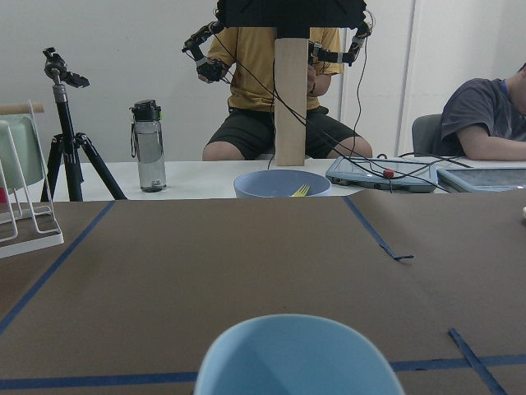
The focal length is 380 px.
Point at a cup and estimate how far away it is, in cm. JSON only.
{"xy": [295, 359], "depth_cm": 19.6}
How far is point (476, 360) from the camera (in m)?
0.306
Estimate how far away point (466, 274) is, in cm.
43.0
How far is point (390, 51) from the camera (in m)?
2.432
